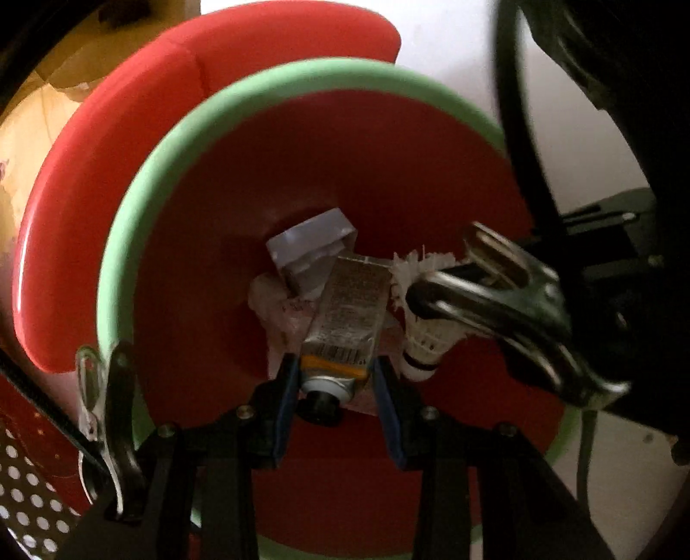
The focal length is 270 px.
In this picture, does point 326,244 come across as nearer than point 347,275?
No

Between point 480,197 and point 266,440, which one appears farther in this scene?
point 480,197

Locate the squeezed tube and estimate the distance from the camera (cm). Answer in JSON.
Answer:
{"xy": [347, 319], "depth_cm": 13.8}

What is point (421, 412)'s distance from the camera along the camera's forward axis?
0.261 feet

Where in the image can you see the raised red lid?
[130, 129]

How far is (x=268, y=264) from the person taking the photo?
0.258m

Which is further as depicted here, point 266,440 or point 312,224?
point 312,224

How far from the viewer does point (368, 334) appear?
0.134 metres

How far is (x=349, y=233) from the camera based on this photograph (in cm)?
23.2

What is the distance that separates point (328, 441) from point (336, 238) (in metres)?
0.179

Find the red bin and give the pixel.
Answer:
(207, 241)

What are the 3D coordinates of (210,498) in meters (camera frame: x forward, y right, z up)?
(0.045, -0.031, -0.050)

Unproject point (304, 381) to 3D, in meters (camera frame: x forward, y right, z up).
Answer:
(0.114, -0.014, -0.040)

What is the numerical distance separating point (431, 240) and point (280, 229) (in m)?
0.137

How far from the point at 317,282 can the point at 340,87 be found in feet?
0.628

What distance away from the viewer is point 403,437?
0.074 metres

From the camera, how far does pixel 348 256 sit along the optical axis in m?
0.169

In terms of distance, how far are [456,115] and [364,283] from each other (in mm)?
117

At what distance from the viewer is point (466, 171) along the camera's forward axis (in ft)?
0.505

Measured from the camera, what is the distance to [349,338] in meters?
0.132
